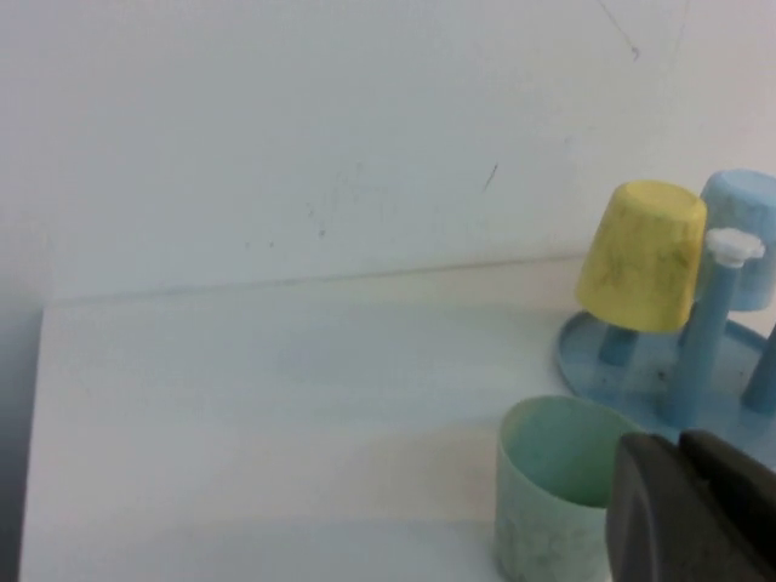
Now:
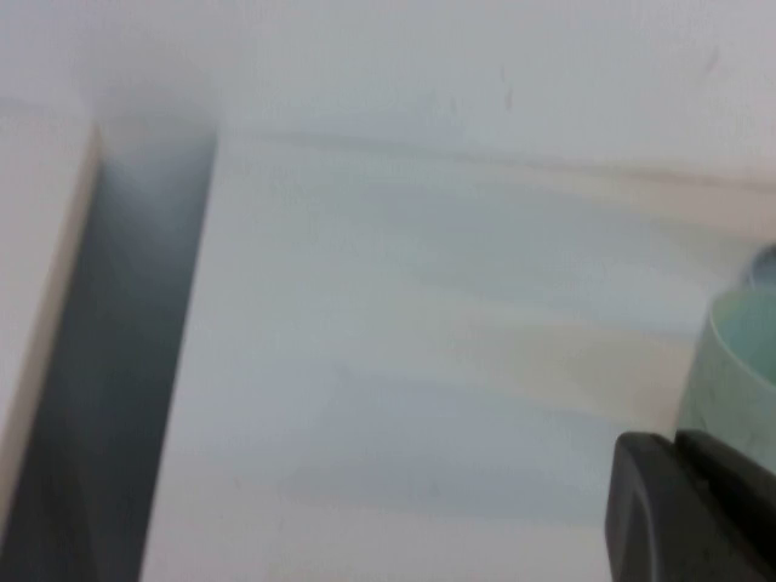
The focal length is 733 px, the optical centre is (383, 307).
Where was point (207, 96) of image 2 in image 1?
[19, 253]
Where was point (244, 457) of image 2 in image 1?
out of view
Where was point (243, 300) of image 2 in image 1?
[81, 472]
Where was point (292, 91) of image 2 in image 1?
[108, 234]
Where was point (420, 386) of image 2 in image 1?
[271, 528]
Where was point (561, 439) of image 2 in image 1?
[411, 552]
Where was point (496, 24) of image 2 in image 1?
[297, 144]
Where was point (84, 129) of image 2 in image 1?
out of view
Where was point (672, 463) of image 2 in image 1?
on the gripper
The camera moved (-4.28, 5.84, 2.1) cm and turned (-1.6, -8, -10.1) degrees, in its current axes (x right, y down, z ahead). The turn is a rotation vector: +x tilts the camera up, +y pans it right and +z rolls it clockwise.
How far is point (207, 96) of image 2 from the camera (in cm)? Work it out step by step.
Same point in image 1: (19, 253)
Lens distortion: small
Without the rotation = (19, 253) rotated by (1.6, 8, 10.1) degrees = (153, 185)
Shift in y = 185 - 96 = 89 px
Pixels from centre = 185 - 307 = -122 px
Depth = (focal length * move down - pixels from centre * move ahead) / shift = (733 * 5.84 - (-122) * 2.1) / 89 = (4280.72 - (-256.2)) / 89 = 4536.92 / 89 = 51.0 cm
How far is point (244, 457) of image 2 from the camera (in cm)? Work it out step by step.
Same point in image 1: out of view, so can't triangulate
Depth by eye ≈ 33.1 cm
